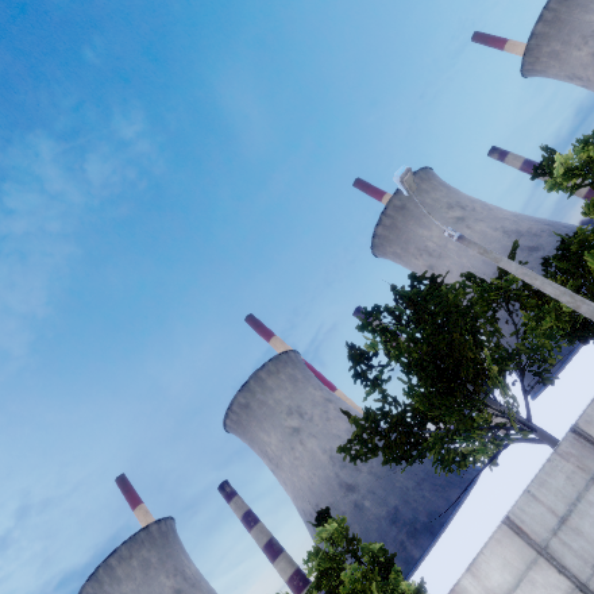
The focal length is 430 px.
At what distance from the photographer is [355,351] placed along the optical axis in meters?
18.9

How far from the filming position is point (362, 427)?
17199mm

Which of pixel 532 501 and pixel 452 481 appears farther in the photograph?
pixel 452 481

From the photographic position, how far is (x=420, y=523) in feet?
245

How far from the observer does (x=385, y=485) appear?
3179 inches

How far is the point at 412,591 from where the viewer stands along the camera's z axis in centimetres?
1637

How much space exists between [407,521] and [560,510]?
71.8 m

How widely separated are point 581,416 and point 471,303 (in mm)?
6891

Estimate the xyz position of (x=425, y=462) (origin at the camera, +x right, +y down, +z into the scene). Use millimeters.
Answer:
(23362, 29497, 84246)

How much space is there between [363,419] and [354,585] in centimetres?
570

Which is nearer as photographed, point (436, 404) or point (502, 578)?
point (502, 578)

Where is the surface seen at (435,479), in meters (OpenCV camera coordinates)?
(23.79, 31.01, 80.34)

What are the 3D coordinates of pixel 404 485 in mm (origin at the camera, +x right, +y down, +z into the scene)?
(18374, 31901, 80004)

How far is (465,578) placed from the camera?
466 inches

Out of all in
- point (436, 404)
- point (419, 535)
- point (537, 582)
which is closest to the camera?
point (537, 582)

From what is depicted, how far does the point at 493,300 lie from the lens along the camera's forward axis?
1613cm

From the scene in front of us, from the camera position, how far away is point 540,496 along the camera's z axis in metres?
11.7

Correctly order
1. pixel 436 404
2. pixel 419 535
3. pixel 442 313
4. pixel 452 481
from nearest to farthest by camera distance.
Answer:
1. pixel 436 404
2. pixel 442 313
3. pixel 419 535
4. pixel 452 481

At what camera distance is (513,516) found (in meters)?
11.8

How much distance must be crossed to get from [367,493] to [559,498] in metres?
75.1

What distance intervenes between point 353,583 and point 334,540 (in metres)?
1.58

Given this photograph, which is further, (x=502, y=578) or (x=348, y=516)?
(x=348, y=516)

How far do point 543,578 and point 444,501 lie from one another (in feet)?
238
